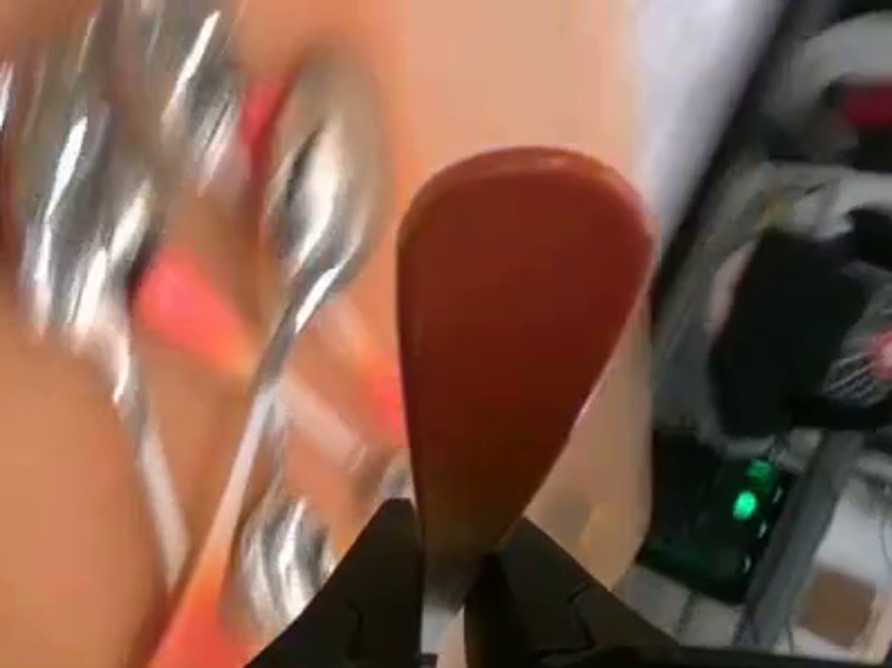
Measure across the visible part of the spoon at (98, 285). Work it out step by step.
Physical span ~ 13.2 cm
Opposite edges: (28, 62), (184, 558)
Span in pixels = sqrt((184 - 28)**2 + (558 - 62)**2) = 520 px
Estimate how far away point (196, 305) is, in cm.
18.1
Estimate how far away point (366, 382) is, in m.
0.25
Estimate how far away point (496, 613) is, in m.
0.07
